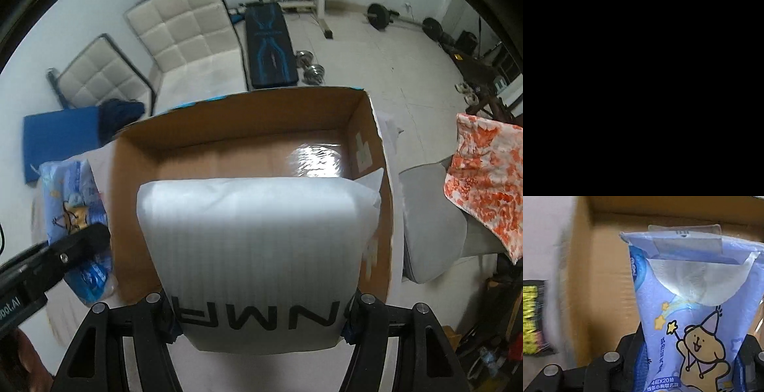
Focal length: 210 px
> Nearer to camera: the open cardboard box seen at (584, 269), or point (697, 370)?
Point (697, 370).
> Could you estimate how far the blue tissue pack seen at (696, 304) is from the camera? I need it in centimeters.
Around 9 centimeters.
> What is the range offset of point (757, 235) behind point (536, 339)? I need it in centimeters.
Around 6 centimeters.
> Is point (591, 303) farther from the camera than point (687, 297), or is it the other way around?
Point (591, 303).
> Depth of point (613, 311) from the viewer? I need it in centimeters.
Around 31 centimeters.
